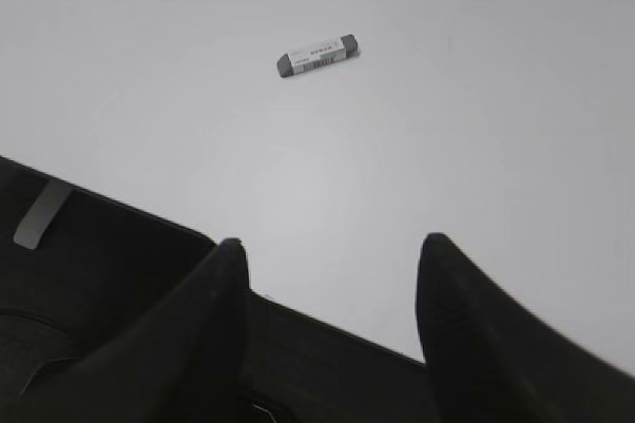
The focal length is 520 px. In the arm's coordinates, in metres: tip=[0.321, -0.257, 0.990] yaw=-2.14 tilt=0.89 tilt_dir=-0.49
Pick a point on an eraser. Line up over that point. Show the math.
Eraser: at (331, 51)
Going straight down, the gripper lands at: (375, 406)
Offset right in the image ≈ -0.016 m
Offset up in the image ≈ 0.227 m
Image right, in the arm's axes = (cos(yaw), sin(yaw)) = (cos(-2.14), sin(-2.14)) = (-0.539, -0.842)
Image up, in the arm's axes = (-sin(yaw), cos(yaw)) = (0.842, -0.539)
Move = offset right * image right + offset up * image up = -0.016 * (-0.539, -0.842) + 0.227 * (0.842, -0.539) = (0.200, -0.109) m
Target = tip + move = (0.321, -0.257) + (0.200, -0.109) = (0.521, -0.366) m
Distance to move = sqrt(0.200^2 + (-0.109)^2) = 0.228 m
Lined up to begin with (within 0.02 m)? 0.228 >= 0.02, so no
